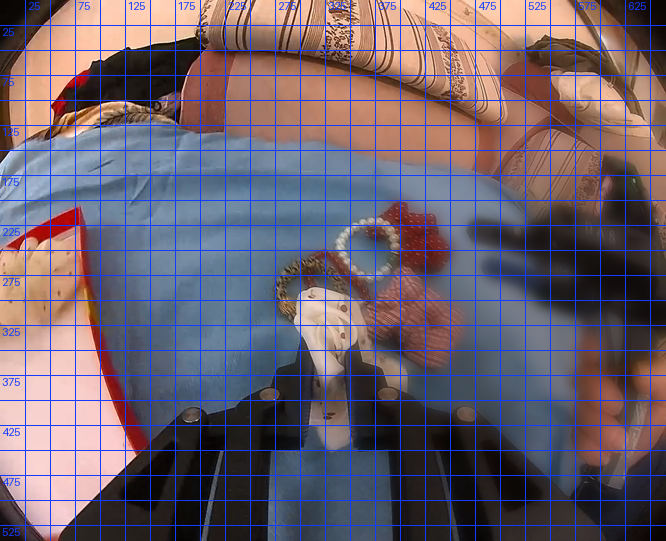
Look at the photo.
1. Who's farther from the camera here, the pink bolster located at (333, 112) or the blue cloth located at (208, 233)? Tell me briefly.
The pink bolster is further away.
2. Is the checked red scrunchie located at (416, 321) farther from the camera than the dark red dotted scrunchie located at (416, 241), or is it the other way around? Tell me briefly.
The dark red dotted scrunchie, I'd say.
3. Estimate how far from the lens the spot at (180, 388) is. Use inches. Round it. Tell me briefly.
Maybe 5 inches.
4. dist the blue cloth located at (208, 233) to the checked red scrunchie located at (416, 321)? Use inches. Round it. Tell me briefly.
8 inches
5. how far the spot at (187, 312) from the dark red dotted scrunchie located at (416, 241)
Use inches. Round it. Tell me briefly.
The distance is about 8 inches.
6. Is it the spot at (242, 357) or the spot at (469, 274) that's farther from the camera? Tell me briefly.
The spot at (469, 274), I'd say.
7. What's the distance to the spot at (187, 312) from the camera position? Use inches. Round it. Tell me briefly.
Close to 6 inches.
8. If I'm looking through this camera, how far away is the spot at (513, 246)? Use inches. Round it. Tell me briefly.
That's 5 inches.
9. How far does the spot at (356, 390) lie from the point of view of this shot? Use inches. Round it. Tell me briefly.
That's 3 inches.
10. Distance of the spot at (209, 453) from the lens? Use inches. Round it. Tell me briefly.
Roughly 2 inches.
